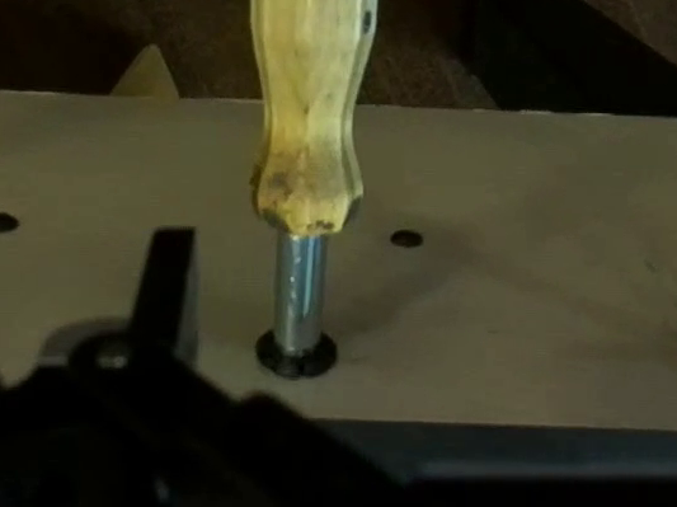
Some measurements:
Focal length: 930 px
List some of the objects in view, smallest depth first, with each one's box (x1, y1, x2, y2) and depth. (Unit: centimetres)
1. shiny metal rod: [273, 233, 325, 356], 29.4 cm
2. black plastic part: [255, 330, 338, 380], 30.4 cm

